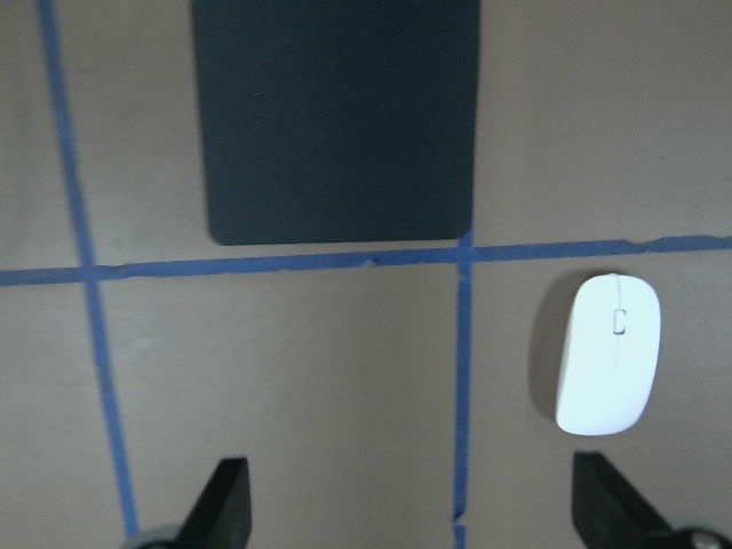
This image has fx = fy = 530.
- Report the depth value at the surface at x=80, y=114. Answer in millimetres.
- roughly 310 millimetres
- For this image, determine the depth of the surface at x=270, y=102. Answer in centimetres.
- roughly 30.7 centimetres
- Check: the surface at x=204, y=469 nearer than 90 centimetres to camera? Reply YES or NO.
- YES
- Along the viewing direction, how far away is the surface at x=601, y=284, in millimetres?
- roughly 333 millimetres
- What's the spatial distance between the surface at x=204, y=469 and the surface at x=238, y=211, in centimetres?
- roughly 18.6 centimetres
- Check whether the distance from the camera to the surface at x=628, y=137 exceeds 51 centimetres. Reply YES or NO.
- NO
